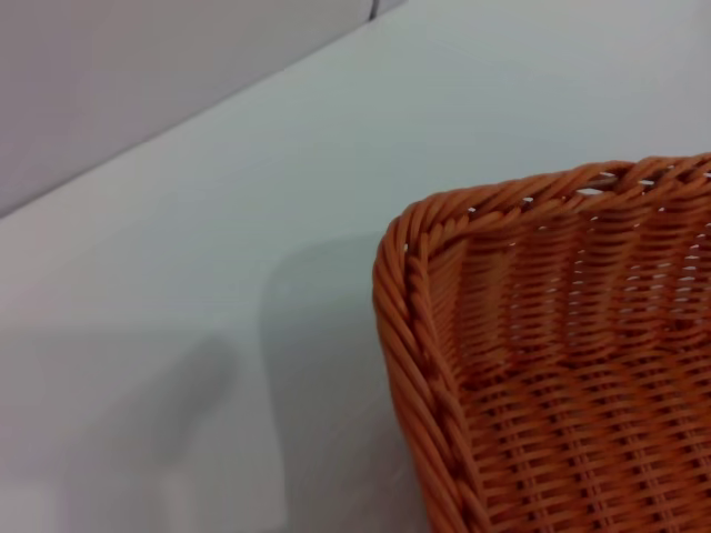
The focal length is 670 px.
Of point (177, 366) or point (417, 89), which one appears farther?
point (417, 89)

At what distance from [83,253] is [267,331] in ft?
0.27

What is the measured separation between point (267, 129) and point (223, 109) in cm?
2.2

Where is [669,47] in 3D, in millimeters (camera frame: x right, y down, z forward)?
(189, -131, 402)

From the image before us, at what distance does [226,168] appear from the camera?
31.1 centimetres

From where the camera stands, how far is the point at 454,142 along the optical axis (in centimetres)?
34.0

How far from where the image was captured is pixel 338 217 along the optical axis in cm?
30.9

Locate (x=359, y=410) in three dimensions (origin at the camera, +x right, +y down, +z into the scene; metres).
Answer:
(0.005, 0.056, 0.269)

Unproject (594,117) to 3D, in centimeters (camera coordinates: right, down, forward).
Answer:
(13.2, -8.2, 36.6)

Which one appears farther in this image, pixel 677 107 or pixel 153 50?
pixel 677 107

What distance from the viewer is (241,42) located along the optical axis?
29.2cm

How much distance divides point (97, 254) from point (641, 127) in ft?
0.94

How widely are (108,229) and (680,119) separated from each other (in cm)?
30.6

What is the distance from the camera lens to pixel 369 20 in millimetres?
358

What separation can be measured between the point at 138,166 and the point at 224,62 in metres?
0.06

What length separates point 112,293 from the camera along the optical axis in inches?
10.85

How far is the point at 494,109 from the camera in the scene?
1.164 feet

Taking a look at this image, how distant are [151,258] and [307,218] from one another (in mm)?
70

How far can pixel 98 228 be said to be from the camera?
287 millimetres

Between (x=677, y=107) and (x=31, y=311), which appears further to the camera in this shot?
(x=677, y=107)

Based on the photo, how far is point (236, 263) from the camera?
0.29m
